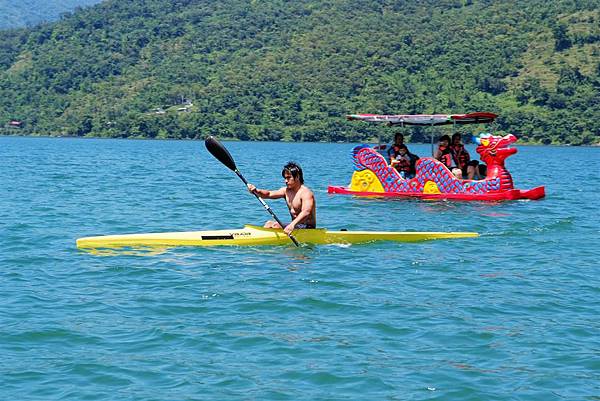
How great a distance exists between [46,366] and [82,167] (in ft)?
134

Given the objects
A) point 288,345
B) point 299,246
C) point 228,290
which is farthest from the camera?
point 299,246

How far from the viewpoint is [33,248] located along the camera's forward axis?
16.3m

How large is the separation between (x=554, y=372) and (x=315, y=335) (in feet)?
8.22

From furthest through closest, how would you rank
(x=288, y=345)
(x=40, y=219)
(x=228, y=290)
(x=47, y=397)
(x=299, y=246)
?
(x=40, y=219) > (x=299, y=246) > (x=228, y=290) > (x=288, y=345) > (x=47, y=397)

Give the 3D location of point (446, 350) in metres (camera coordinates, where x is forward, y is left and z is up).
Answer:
(9.88, -1.46, -1.50)

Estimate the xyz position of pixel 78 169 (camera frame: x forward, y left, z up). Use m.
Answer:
(46.69, 10.45, 1.46)

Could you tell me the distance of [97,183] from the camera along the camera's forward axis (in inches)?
1377

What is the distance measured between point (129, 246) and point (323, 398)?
305 inches

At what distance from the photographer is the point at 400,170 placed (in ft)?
88.1

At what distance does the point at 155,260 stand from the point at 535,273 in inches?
220

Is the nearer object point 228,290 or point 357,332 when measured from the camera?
point 357,332

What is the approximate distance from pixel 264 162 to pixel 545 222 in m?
42.1

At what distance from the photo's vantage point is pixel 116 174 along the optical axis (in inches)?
1671

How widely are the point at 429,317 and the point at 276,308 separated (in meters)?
1.78

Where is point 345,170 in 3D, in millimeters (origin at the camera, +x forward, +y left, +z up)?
(52938, -2435, 1605)

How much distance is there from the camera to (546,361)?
962 cm

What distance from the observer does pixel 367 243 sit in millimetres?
16781

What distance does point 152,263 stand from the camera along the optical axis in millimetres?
14312

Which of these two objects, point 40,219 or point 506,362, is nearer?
point 506,362

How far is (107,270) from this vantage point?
13766 mm

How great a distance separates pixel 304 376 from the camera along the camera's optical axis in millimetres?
9016
